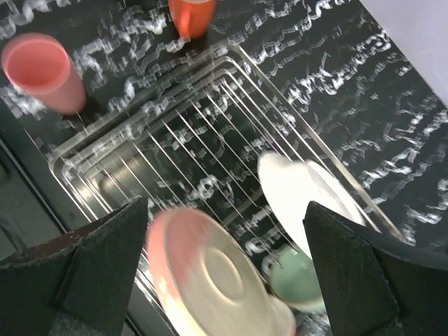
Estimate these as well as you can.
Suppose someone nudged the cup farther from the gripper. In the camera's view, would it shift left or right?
Left
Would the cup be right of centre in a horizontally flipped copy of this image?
Yes
